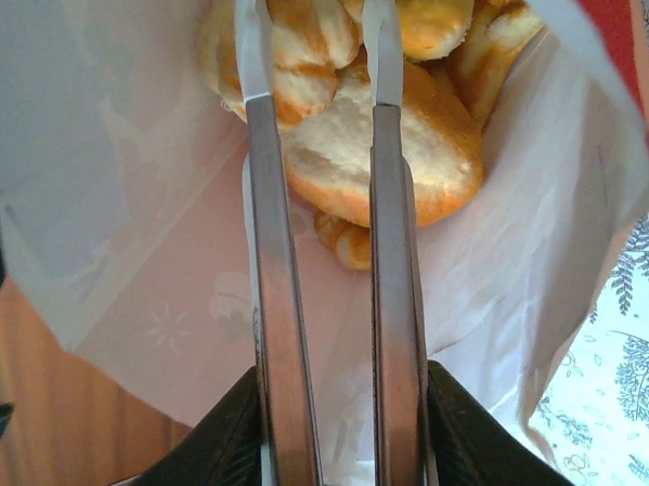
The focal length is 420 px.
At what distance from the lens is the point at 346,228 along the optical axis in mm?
255

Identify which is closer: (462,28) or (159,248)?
(462,28)

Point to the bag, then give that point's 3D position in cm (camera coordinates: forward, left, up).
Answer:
(126, 141), at (17.0, 7.9, 4.1)

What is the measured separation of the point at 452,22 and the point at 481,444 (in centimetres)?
17.7

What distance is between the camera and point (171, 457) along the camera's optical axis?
5.8cm

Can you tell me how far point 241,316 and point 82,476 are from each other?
64.1 cm

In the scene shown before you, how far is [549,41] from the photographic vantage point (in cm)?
19.0

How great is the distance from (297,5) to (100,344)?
0.499 feet

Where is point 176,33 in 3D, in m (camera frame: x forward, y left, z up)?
(0.169, 0.059, 0.084)

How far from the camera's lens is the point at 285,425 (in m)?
0.075

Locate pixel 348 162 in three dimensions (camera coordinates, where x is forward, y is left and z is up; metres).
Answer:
(0.200, -0.011, 0.038)

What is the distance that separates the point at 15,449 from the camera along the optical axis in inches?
22.98

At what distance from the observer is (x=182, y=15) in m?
0.167

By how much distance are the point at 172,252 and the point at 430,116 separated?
139 millimetres

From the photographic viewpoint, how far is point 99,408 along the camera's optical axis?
623mm

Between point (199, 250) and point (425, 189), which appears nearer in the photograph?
point (425, 189)

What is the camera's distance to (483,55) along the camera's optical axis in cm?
20.5

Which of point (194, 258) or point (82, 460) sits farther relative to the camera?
point (82, 460)
